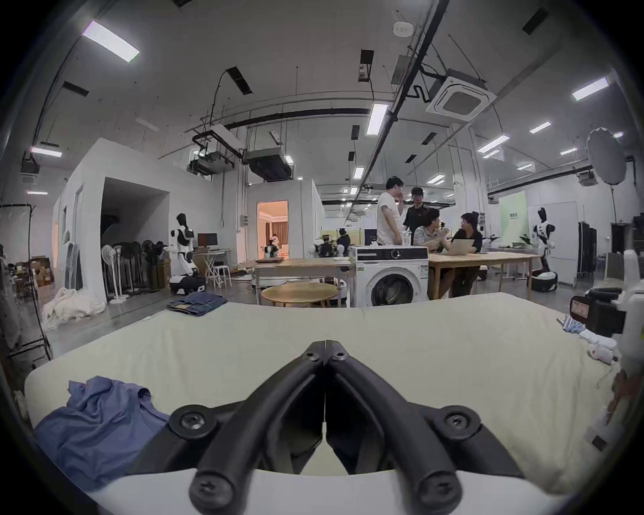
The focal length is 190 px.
**Pixel (237,105) and pixel (263,164): which is further from the camera?**
pixel (263,164)

**Find out if pixel (434,154) is farther than 10 feet from the camera
(Y/N)**
Y

**Pixel (458,130) vs pixel (482,272): is the first one nearer the camera? (Y/N)**
N

**More than 33 feet between the camera and pixel (468,178)? (Y/N)**
N

**From where this photo was taken, how far away is pixel (416,334)? (in feet)**
1.9

**If you stretched a string from pixel (458,130) straight to pixel (263,164), how long would it be? (in feet)**
19.6

